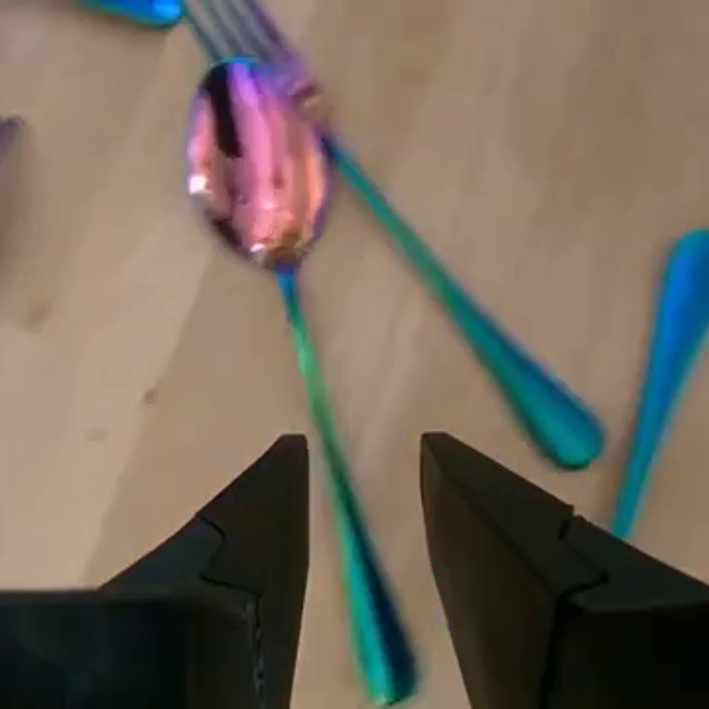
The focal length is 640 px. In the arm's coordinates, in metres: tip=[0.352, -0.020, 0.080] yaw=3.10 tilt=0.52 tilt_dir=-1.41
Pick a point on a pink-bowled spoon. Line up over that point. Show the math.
Pink-bowled spoon: pixel (262, 162)
Spot straight below the gripper: (378, 469)
Gap right in the image ≈ -0.034 m
Gap up in the image ≈ 0.095 m
Image right, in the arm's axes = (cos(yaw), sin(yaw)) = (cos(3.10), sin(3.10)) = (-0.999, 0.042)
Image up, in the arm's axes = (-sin(yaw), cos(yaw)) = (-0.042, -0.999)
Move = gap right · image right + gap up · image up = -0.034 · (-0.999, 0.042) + 0.095 · (-0.042, -0.999) = (0.030, -0.096) m
Target = tip + move = (0.352, -0.020) + (0.030, -0.096) = (0.382, -0.116) m
Distance to move = √(0.030² + (-0.096)²) = 0.101 m
Already lined up (within 0.02 m)? 0.101 ≥ 0.02, so no
